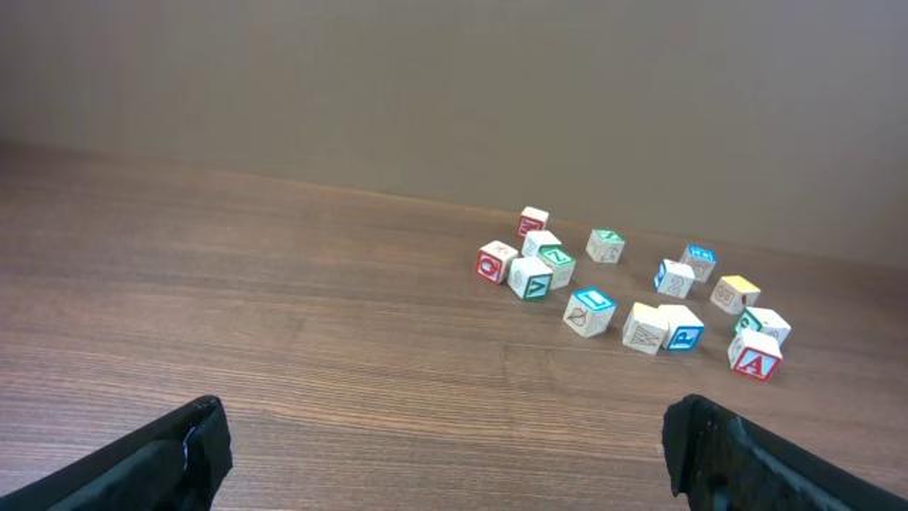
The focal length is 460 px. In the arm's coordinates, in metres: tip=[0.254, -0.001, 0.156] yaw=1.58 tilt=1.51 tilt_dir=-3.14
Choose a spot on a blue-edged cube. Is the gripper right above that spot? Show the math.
Blue-edged cube: at (685, 325)
Going straight down, the gripper lands: below the picture
Gap right in the picture ≈ 0.230 m
Gap up in the picture ≈ 0.257 m
Picture right, in the arm's axes = (cos(yaw), sin(yaw)) = (cos(1.58), sin(1.58)) = (-0.009, 1.000)
Picture up, in the arm's axes = (-sin(yaw), cos(yaw)) = (-1.000, -0.009)
Move = gap right × picture right + gap up × picture up = 0.230 × (-0.009, 1.000) + 0.257 × (-1.000, -0.009) = (-0.259, 0.228) m
Goal = tip + move = (0.254, -0.001) + (-0.259, 0.228) = (-0.005, 0.227) m
Length of the move = √((-0.259)² + 0.228²) = 0.345 m
Lined up (within 0.02 m)? 0.345 ≥ 0.02, so no
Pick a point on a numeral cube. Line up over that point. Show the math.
Numeral cube: at (590, 305)
Going straight down, the gripper lands: below the picture
Gap right in the picture ≈ 0.144 m
Gap up in the picture ≈ 0.266 m
Picture right, in the arm's axes = (cos(yaw), sin(yaw)) = (cos(1.58), sin(1.58)) = (-0.009, 1.000)
Picture up, in the arm's axes = (-sin(yaw), cos(yaw)) = (-1.000, -0.009)
Move = gap right × picture right + gap up × picture up = 0.144 × (-0.009, 1.000) + 0.266 × (-1.000, -0.009) = (-0.267, 0.142) m
Goal = tip + move = (0.254, -0.001) + (-0.267, 0.142) = (-0.013, 0.141) m
Length of the move = √((-0.267)² + 0.142²) = 0.302 m
Already lined up (within 0.02 m)? 0.302 ≥ 0.02, so no
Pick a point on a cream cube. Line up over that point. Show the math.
Cream cube: at (644, 331)
Going straight down, the gripper lands: below the picture
Gap right in the picture ≈ 0.192 m
Gap up in the picture ≈ 0.250 m
Picture right, in the arm's axes = (cos(yaw), sin(yaw)) = (cos(1.58), sin(1.58)) = (-0.009, 1.000)
Picture up, in the arm's axes = (-sin(yaw), cos(yaw)) = (-1.000, -0.009)
Move = gap right × picture right + gap up × picture up = 0.192 × (-0.009, 1.000) + 0.250 × (-1.000, -0.009) = (-0.252, 0.190) m
Goal = tip + move = (0.254, -0.001) + (-0.252, 0.190) = (0.002, 0.189) m
Length of the move = √((-0.252)² + 0.190²) = 0.316 m
Already lined up (within 0.02 m)? 0.316 ≥ 0.02, so no
